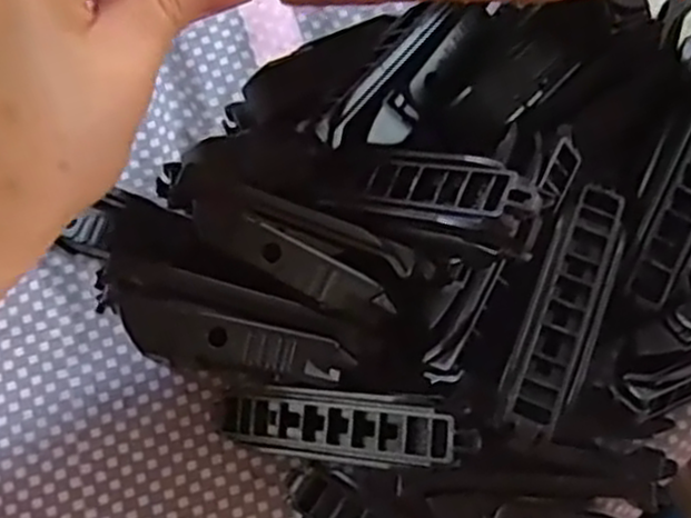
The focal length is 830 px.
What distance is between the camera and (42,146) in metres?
0.19

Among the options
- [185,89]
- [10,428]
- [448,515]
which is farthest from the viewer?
[185,89]

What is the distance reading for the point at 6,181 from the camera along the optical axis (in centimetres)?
18.2

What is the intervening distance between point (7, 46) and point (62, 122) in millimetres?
20

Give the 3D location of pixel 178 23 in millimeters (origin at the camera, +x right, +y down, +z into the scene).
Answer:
(-44, -62, 218)

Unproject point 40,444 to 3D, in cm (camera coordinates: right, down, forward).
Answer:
(-9.4, 5.7, 25.9)

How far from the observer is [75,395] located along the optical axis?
0.26 meters

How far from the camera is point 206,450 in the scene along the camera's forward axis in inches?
10.18

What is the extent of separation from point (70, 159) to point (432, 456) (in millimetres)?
118

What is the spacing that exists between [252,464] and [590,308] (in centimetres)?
11.4

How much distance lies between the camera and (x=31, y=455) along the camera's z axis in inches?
10.16

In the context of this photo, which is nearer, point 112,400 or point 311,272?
point 311,272

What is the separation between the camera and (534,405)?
0.701 feet

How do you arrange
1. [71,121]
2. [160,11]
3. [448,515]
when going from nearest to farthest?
[71,121]
[160,11]
[448,515]

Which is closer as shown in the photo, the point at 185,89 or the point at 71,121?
the point at 71,121

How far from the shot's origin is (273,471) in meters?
0.26

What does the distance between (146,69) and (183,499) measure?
0.425 ft

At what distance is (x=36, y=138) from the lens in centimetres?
18.5

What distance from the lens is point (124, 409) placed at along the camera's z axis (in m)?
0.26

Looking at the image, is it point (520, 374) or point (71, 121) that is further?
point (520, 374)

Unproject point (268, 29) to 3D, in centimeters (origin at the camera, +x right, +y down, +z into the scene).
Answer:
(-2.7, -8.1, 29.3)

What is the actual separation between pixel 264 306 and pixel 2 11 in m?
0.10

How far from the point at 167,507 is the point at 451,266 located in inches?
4.52
